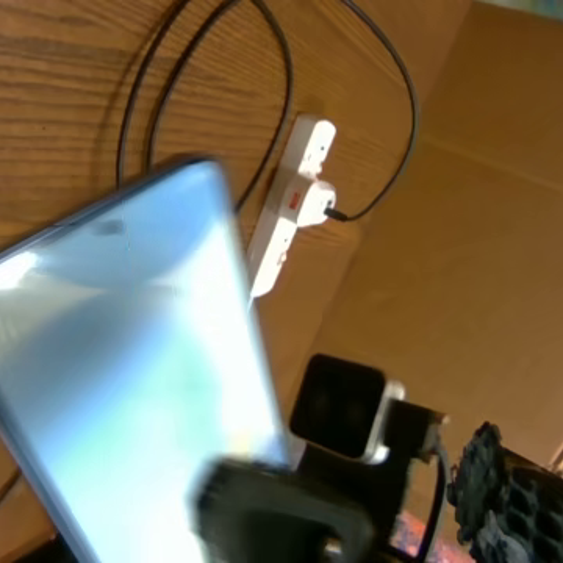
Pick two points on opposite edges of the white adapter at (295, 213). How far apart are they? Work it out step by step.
Actual size ≈ 20.3 cm
Opposite edges: (267, 292), (329, 120)
Size in pixels = √((329 − 267)² + (292 − 120)²) = 183 px
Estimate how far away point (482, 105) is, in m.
0.778
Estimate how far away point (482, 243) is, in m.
0.803
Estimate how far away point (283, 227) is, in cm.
56.0
